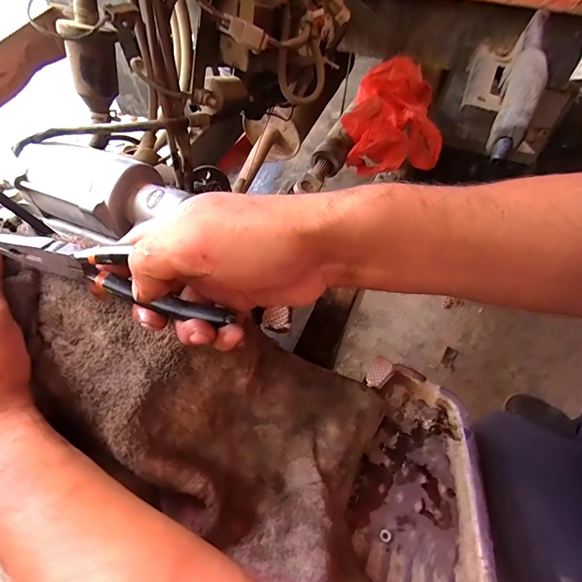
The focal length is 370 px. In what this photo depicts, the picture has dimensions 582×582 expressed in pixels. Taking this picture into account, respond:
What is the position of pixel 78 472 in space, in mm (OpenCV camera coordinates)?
(-127, 108, 226)

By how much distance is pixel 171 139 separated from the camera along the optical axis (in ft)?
1.17

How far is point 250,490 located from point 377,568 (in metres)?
0.15

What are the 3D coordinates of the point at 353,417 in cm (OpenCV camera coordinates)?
(6.7, 13.4, 39.6)

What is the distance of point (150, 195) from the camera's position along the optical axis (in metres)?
0.29

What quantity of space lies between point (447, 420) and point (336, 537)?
0.18m

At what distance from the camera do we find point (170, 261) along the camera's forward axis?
182mm

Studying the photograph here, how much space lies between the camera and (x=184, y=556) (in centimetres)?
20.8

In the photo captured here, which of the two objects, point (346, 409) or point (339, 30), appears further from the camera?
point (339, 30)

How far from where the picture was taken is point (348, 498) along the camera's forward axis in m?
0.40

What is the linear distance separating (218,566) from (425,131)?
570 mm

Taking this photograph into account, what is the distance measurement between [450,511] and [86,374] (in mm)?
371

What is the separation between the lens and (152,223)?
222mm

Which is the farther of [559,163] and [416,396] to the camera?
[559,163]

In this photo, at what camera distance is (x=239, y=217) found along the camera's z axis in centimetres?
18.2

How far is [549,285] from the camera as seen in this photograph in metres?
0.23

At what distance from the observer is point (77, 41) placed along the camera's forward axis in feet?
0.94

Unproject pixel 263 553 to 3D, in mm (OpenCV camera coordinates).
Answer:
(-23, 220, 320)

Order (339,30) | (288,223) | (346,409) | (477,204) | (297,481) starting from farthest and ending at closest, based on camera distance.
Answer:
(339,30) → (346,409) → (297,481) → (477,204) → (288,223)

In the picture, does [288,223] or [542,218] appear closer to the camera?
[288,223]

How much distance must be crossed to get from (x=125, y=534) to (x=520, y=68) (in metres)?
0.46

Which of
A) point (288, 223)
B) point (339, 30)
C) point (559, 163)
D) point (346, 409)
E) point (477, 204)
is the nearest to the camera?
point (288, 223)

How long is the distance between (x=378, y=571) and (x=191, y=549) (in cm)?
24.3
